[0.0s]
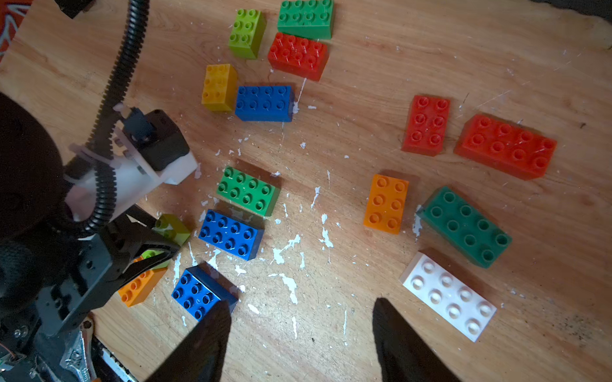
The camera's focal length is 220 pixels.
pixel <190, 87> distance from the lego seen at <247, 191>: 177 millimeters.
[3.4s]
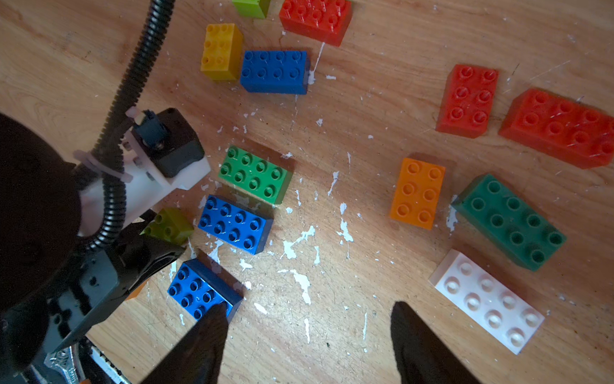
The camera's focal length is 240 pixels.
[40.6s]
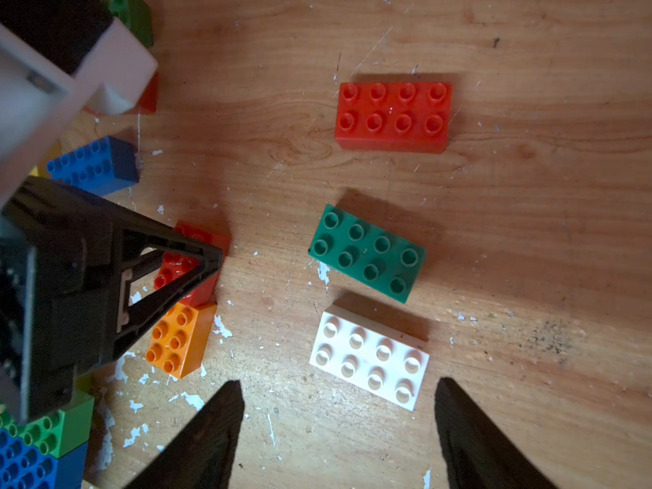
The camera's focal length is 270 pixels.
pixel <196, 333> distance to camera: 201 millimeters.
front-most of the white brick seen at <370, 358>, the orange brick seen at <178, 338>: The white brick.
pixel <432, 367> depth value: 165 millimeters.
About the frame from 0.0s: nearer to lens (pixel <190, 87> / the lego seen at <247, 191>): The lego seen at <247, 191>.
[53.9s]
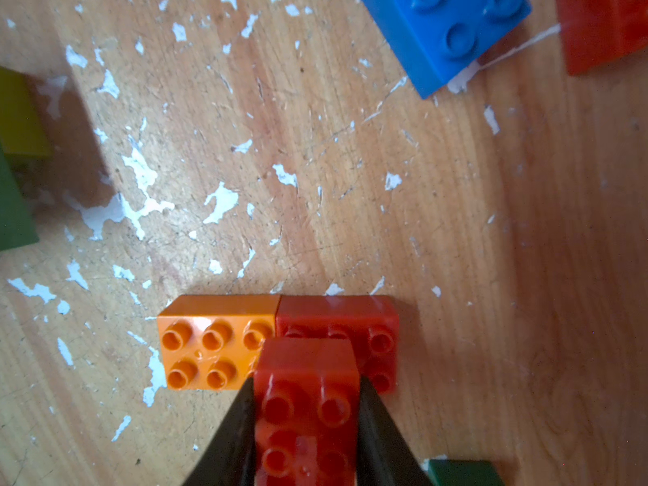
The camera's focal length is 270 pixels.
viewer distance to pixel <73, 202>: 116 millimeters.
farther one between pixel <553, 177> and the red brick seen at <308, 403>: Pixel <553, 177>.
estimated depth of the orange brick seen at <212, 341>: 107 millimeters.
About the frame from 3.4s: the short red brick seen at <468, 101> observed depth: 185 millimeters.
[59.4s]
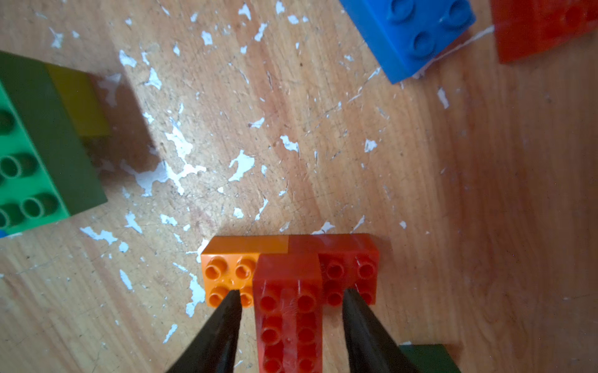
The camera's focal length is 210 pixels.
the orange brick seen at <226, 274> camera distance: 115 millimeters.
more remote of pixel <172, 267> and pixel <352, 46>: Pixel <172, 267>.
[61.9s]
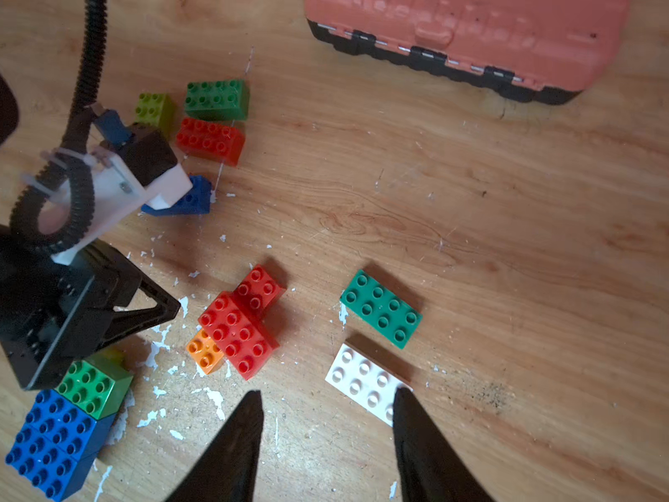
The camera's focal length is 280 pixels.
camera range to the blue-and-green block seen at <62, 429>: 236 millimeters.
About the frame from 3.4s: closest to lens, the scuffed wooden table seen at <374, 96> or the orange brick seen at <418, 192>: The orange brick.
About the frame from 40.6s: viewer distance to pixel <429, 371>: 166 millimeters.
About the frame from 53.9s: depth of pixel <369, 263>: 125 millimeters.
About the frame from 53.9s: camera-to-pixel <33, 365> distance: 131 millimeters.
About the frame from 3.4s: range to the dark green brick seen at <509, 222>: 170 millimeters.
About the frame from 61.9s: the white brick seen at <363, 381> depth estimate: 231 millimeters.
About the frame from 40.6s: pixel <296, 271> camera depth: 192 millimeters.
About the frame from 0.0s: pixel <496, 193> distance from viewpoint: 207 millimeters.
